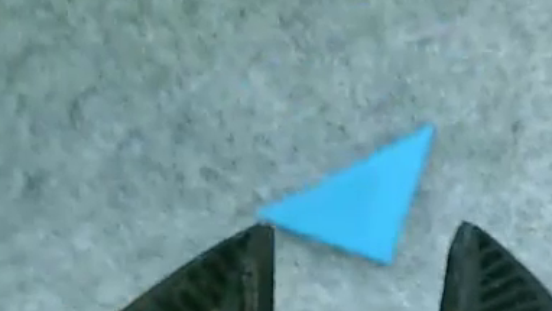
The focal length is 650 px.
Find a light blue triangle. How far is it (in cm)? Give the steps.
Location: (354, 211)
Edge pixels: (344, 169), (390, 261)
Span in pixels = sqrt((390 - 344)**2 + (261 - 169)**2) = 103 px
Actual span ~ 2.5 cm
Distance = focal length * actual span / span in pixels = 650 * 2.5 / 103 = 15.8 cm
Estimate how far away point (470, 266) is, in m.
0.111
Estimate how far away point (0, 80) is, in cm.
18.0
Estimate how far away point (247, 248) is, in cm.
10.8
